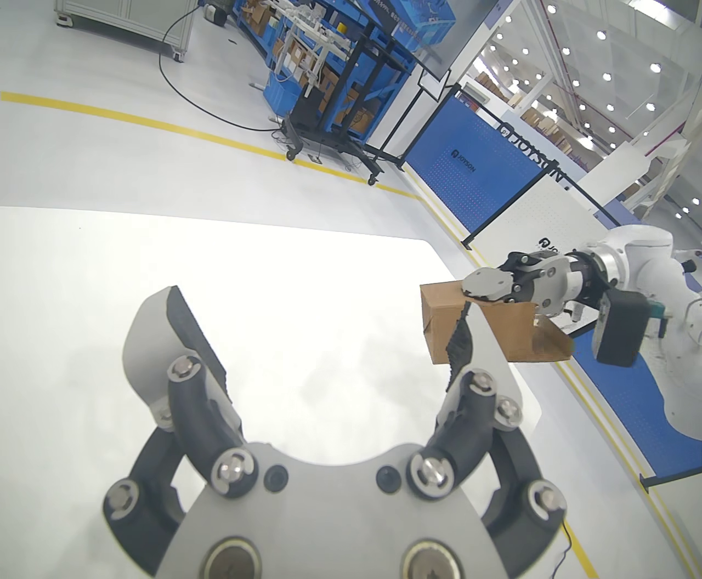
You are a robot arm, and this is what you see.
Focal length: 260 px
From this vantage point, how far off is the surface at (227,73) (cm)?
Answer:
261.5 centimetres
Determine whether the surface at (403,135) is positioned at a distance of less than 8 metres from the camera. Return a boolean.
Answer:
true
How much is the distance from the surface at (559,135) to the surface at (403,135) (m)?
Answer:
2.652 metres
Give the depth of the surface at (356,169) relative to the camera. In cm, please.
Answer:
277.7 centimetres
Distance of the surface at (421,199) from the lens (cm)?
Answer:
336.0 centimetres
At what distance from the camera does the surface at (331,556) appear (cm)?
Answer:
4.9 centimetres
